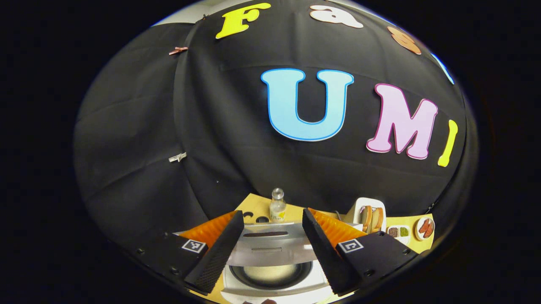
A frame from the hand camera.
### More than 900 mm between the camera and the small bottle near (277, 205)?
No.

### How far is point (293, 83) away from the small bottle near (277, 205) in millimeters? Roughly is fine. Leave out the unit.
495

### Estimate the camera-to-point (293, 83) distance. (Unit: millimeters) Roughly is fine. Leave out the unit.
415

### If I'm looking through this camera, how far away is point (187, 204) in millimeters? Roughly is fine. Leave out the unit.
691

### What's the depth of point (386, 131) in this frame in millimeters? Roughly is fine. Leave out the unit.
358

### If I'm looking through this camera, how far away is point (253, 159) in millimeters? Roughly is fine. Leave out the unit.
575

